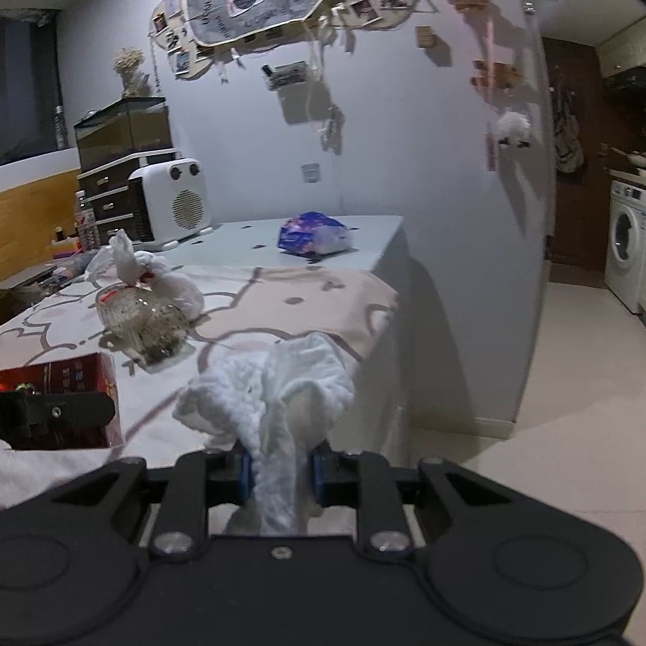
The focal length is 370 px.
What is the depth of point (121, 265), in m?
0.423
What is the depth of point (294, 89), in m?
0.883
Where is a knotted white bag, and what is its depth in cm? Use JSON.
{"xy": [168, 283], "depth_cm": 43.8}
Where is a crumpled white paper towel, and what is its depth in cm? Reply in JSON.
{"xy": [272, 398], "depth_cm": 11.7}
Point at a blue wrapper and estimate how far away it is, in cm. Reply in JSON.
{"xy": [312, 234], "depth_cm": 63.5}
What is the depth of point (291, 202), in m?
1.078
